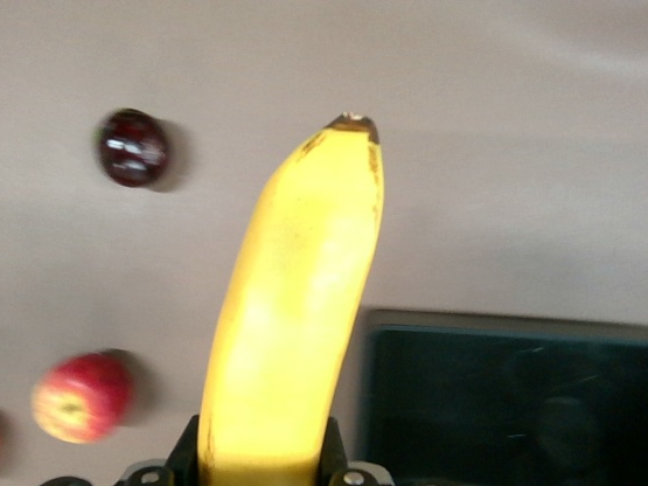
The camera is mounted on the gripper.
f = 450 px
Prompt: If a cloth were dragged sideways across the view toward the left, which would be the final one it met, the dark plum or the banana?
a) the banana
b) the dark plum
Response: b

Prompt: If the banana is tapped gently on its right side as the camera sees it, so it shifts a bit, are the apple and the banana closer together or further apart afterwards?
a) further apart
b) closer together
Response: b

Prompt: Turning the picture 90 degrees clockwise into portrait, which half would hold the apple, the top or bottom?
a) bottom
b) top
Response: b

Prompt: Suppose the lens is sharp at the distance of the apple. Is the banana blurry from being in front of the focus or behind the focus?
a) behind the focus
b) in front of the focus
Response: b

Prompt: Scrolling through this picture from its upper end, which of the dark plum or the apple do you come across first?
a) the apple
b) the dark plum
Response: b

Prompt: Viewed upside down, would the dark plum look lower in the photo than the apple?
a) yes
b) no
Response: a

